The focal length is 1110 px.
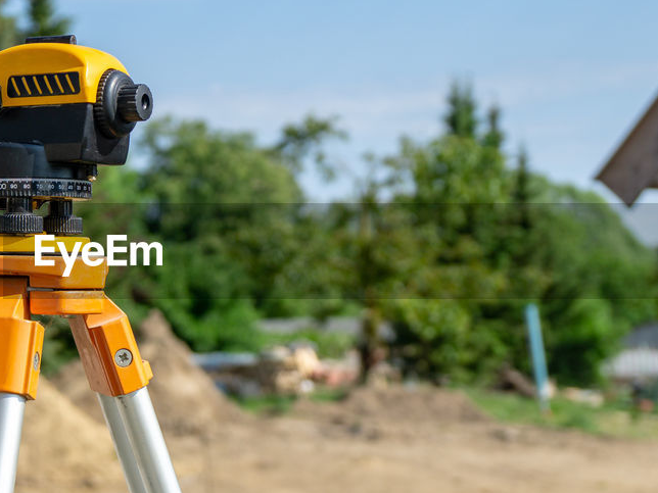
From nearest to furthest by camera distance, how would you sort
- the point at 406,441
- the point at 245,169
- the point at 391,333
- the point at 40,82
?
the point at 40,82 < the point at 406,441 < the point at 391,333 < the point at 245,169

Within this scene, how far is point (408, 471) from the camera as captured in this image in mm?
13108

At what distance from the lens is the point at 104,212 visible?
18315mm

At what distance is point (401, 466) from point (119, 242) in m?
11.7

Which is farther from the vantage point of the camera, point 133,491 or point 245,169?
point 245,169

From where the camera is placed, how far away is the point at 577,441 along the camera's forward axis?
15.6 m

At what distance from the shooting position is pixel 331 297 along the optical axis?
18738 millimetres

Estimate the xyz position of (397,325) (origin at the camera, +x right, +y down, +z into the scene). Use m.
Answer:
(1.35, 1.57, 22.38)

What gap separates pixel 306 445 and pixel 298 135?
8.21 meters

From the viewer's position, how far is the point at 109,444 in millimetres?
11129

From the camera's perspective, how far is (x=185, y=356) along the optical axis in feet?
53.2

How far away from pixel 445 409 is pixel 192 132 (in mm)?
25777

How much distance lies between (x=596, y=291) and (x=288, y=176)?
717 inches

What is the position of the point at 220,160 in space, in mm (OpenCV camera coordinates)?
(-3943, -3118, 40075)

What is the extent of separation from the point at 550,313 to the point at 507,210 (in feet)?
7.79

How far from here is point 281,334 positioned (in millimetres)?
25211

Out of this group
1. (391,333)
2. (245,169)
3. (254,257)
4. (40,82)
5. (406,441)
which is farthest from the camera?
(245,169)

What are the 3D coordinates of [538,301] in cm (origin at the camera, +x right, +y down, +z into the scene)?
(433, 115, 2377)

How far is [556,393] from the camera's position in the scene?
21797 mm

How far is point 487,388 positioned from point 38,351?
2132 centimetres

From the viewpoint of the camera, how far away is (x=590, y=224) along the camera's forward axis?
42959mm

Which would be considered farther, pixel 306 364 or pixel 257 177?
pixel 257 177

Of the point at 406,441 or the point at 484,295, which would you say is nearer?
the point at 406,441
